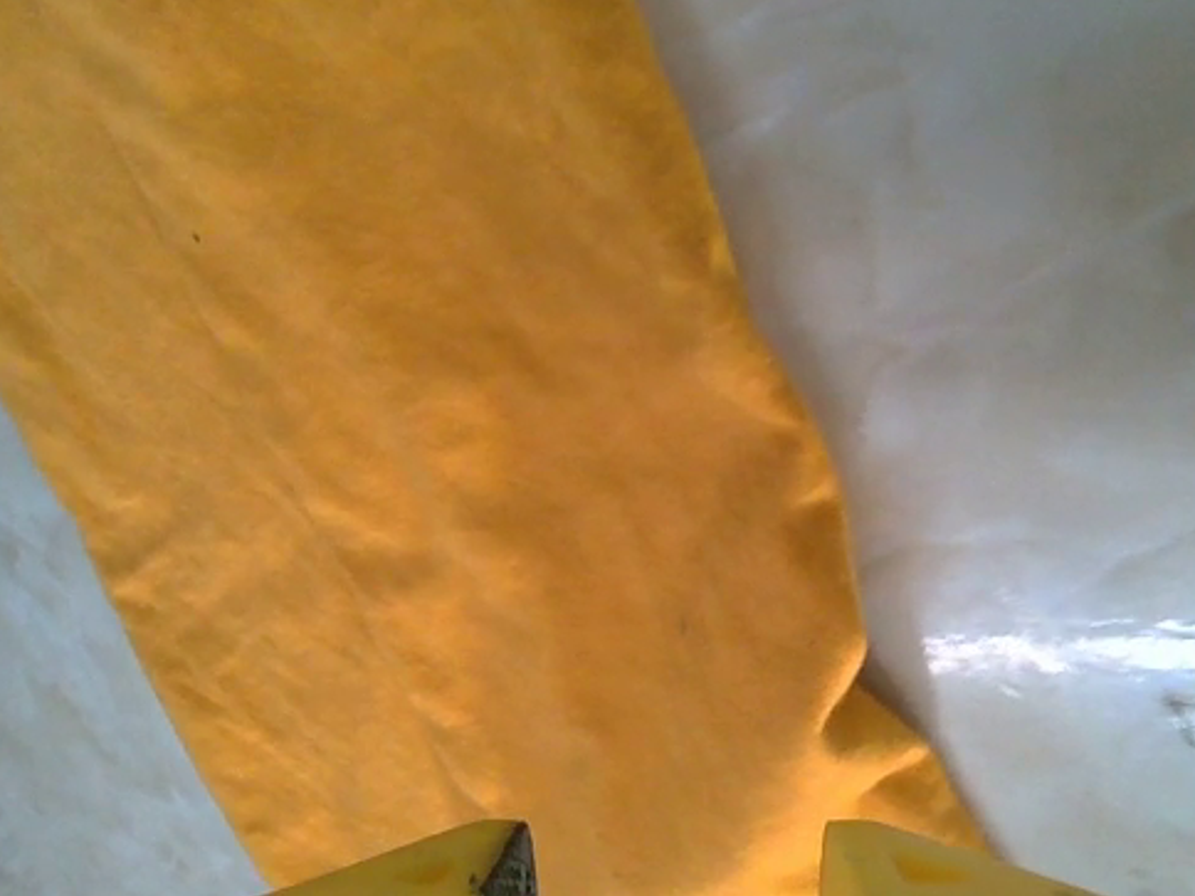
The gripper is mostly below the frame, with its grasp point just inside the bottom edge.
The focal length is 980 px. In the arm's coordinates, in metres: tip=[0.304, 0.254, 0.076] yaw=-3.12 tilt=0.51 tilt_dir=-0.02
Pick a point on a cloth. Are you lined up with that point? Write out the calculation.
Cloth: pixel (304, 206)
Going straight down, the gripper lands at: (887, 573)
Gap right in the image: about -0.106 m
Gap up in the image: about 0.048 m
Image right, in the arm's axes = (cos(yaw), sin(yaw)) = (cos(-3.12), sin(-3.12)) = (-1.000, -0.022)
Image up, in the arm's axes = (-sin(yaw), cos(yaw)) = (0.022, -1.000)
Move = gap right * image right + gap up * image up = -0.106 * (-1.000, -0.022) + 0.048 * (0.022, -1.000) = (0.107, -0.046) m
Target = tip + move = (0.304, 0.254) + (0.107, -0.046) = (0.411, 0.208) m
Length of the move = sqrt(0.107^2 + (-0.046)^2) = 0.116 m
Lined up (within 0.02 m)? 0.116 >= 0.02, so no
